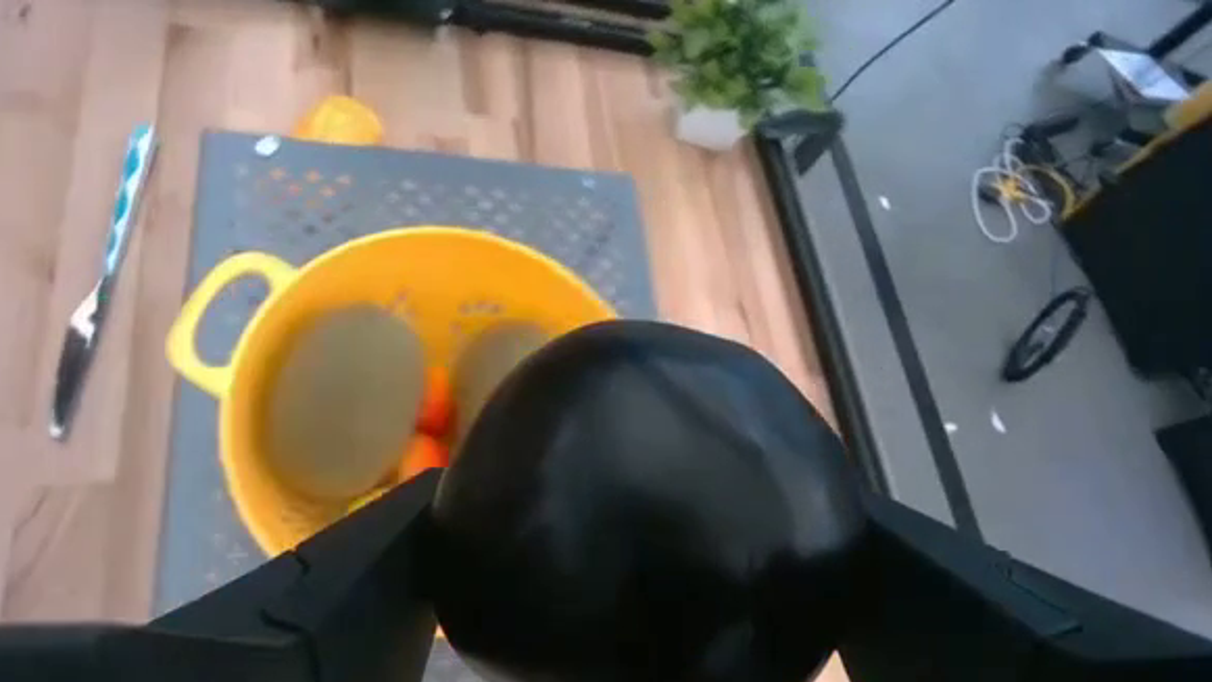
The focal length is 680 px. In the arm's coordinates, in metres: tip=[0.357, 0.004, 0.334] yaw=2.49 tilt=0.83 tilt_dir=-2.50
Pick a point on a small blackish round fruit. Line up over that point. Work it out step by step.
Small blackish round fruit: pixel (641, 530)
Where the gripper would land: (642, 494)
Offset right in the picture ≈ -0.012 m
Offset up in the picture ≈ -0.013 m
Picture right, in the arm's axes = (cos(yaw), sin(yaw)) = (cos(2.49), sin(2.49)) = (-0.795, 0.606)
Picture up, in the arm's axes = (-sin(yaw), cos(yaw)) = (-0.606, -0.795)
Move = offset right × picture right + offset up × picture up = -0.012 × (-0.795, 0.606) + (-0.013) × (-0.606, -0.795) = (0.017, 0.003) m
New position = tip + move = (0.357, 0.004) + (0.017, 0.003) = (0.374, 0.007) m
Length of the move = √(0.017² + 0.003²) = 0.017 m
Lined up before the move (within 0.02 m)? 0.017 < 0.02, so yes
